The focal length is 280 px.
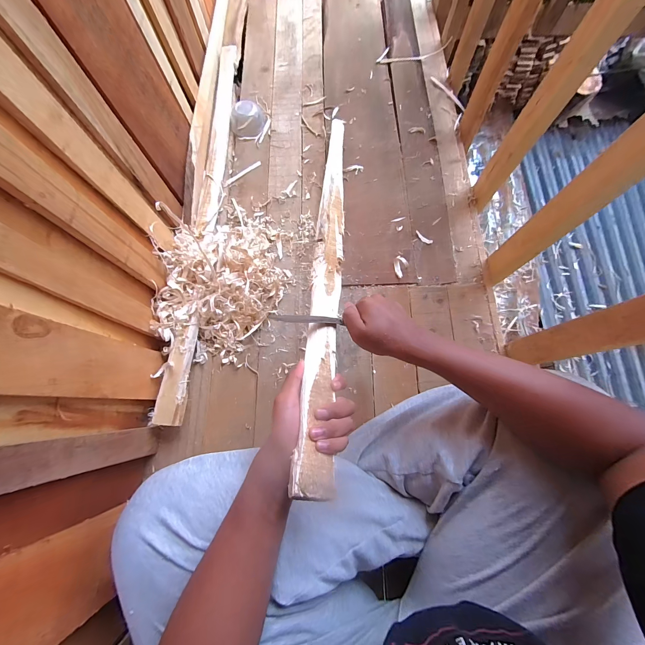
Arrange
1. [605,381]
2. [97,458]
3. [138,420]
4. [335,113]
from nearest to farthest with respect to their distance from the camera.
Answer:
[97,458] → [138,420] → [335,113] → [605,381]

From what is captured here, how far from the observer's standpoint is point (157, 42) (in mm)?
585

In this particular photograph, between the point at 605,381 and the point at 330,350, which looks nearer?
the point at 330,350

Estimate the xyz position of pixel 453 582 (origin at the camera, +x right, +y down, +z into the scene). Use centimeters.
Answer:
(15.6, 30.9, 33.2)

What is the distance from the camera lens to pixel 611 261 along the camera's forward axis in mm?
1142

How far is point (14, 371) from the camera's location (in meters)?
0.294

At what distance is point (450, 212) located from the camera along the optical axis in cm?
65.7

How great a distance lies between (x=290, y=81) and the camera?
80.5cm

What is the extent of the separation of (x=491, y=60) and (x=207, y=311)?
2.607 ft

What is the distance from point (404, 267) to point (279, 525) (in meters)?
0.524

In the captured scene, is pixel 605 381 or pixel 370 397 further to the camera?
pixel 605 381

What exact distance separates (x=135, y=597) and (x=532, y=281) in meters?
1.376

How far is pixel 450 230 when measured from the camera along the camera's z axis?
648 millimetres

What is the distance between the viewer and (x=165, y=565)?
0.995 feet

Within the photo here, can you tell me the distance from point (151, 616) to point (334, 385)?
311 mm

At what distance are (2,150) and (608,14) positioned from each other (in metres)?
0.749

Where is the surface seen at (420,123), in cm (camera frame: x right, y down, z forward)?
(25.6, -52.2, 73.3)

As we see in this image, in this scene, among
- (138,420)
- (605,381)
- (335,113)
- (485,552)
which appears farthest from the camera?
(605,381)

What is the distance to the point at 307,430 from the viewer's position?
0.996ft

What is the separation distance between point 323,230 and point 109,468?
52.7 centimetres

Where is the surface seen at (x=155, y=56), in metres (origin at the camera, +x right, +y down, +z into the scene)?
(-0.345, -0.549, 0.577)

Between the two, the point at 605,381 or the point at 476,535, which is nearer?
the point at 476,535

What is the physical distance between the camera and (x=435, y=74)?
80.6 centimetres
